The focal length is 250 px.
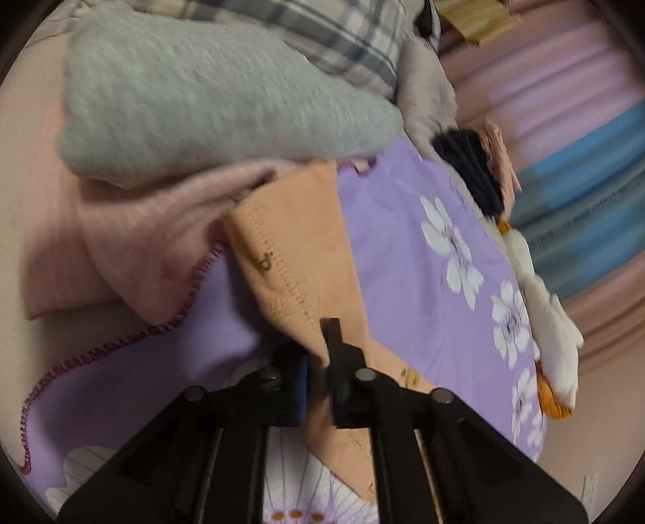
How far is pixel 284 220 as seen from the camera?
9.4 centimetres

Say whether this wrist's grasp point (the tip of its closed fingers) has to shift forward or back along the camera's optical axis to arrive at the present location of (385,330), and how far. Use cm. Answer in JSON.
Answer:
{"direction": "forward", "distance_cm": 4.1}

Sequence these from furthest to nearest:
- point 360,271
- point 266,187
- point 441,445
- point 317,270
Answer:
point 360,271, point 317,270, point 266,187, point 441,445

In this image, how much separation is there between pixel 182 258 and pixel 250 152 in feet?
0.154

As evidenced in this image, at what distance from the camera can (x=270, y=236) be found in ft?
0.281

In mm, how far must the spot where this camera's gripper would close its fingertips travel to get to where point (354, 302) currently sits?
22

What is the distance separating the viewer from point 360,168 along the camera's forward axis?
178 millimetres

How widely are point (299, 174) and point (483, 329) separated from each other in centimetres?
45.2

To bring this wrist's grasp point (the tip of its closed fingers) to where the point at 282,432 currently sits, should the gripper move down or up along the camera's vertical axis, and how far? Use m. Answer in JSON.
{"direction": "down", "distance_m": 0.040}

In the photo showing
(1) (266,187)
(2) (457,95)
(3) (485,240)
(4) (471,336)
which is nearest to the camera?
(1) (266,187)

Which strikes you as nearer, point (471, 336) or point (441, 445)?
point (441, 445)

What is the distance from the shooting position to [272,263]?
0.277ft

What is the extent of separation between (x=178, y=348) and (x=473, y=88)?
4.987 ft

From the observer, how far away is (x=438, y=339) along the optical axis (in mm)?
220

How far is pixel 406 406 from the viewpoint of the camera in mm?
61

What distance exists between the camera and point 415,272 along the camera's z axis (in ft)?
0.789

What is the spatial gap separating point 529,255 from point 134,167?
1.071 meters

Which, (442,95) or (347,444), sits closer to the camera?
(347,444)

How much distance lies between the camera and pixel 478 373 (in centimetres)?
29.7

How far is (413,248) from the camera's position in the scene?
263mm

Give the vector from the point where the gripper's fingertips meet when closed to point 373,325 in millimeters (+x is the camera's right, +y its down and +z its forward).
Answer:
(35, 8, 34)

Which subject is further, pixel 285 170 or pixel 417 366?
pixel 417 366

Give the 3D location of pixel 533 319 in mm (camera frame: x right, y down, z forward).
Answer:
(748, 201, 630)

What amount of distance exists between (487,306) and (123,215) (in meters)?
0.588

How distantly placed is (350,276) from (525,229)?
139.4cm

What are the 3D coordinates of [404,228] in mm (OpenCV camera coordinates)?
(90, -39, 264)

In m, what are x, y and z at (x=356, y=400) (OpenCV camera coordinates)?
(0.010, 0.044, 0.070)
